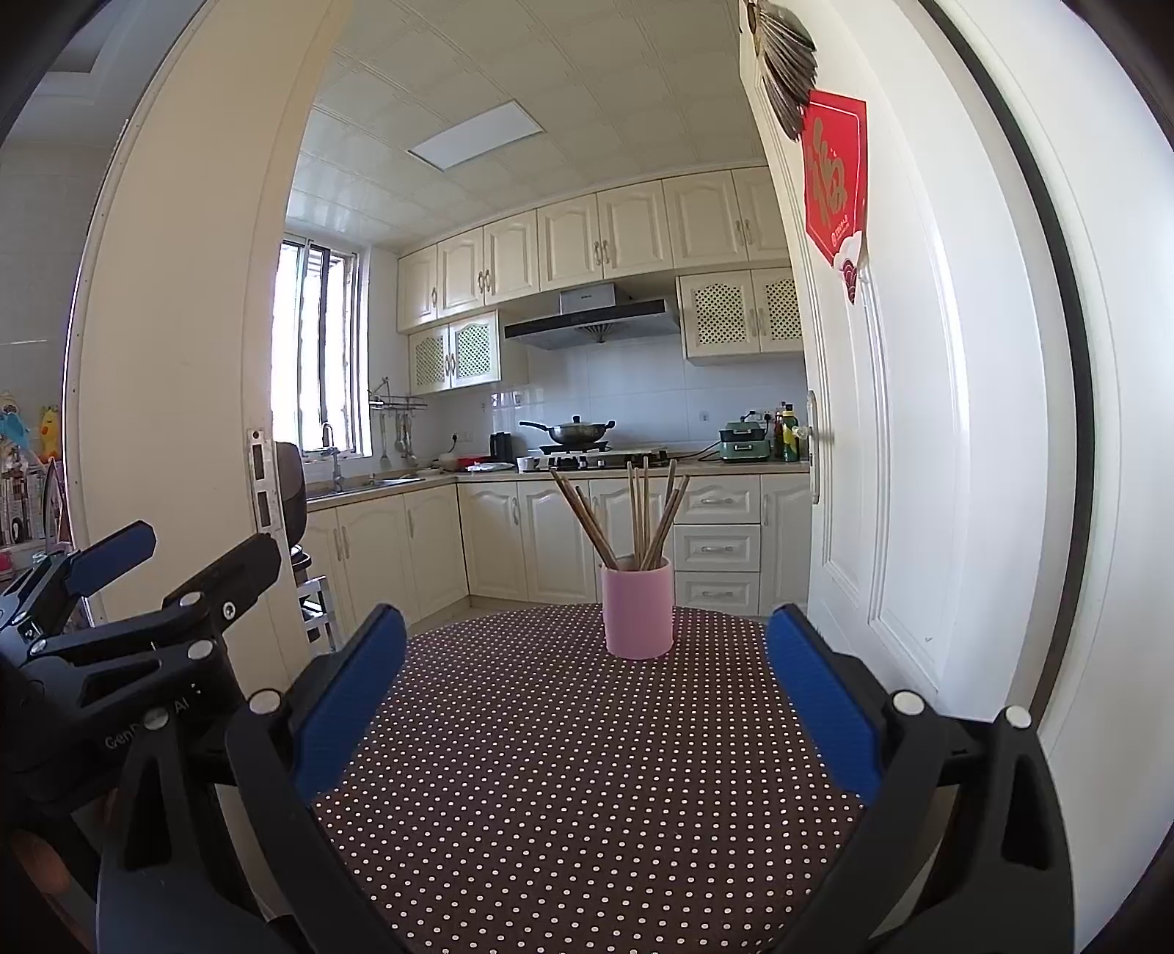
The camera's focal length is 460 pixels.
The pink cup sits forty-eight centimetres from the camera.
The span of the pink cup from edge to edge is eight centimetres.
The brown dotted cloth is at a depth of twenty-seven centimetres.
